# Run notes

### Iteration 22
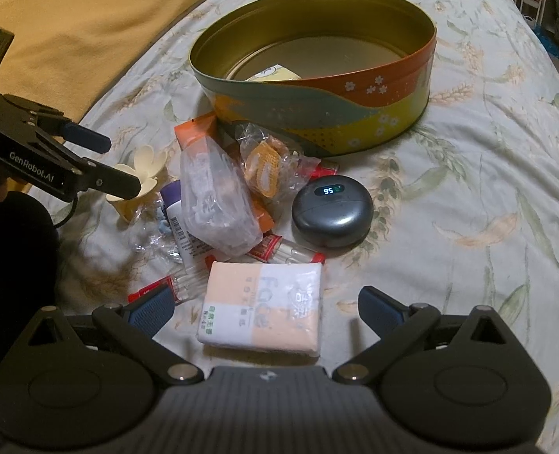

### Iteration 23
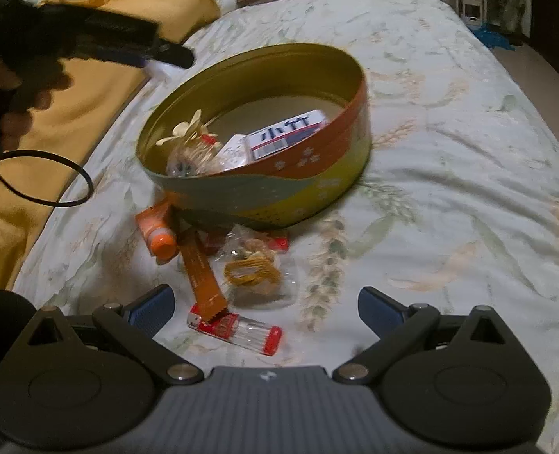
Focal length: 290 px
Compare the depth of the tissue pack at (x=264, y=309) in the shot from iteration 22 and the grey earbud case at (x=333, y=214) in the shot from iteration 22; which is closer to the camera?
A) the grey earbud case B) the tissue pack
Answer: B
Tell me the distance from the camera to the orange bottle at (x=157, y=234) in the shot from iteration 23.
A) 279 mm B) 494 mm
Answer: A
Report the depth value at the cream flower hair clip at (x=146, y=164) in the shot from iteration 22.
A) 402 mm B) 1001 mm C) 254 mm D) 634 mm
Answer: C
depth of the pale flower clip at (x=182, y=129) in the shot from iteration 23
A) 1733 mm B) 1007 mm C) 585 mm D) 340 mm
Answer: D
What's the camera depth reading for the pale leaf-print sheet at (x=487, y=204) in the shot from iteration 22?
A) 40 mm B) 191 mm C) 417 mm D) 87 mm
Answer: B
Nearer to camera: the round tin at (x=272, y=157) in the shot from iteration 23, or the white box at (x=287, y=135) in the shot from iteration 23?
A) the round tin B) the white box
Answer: A
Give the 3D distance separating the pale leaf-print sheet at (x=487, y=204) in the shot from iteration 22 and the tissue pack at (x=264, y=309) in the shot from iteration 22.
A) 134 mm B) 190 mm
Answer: B
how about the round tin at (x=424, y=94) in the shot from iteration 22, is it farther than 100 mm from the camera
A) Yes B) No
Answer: A
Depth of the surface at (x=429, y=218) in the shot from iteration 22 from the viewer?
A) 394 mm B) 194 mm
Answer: B
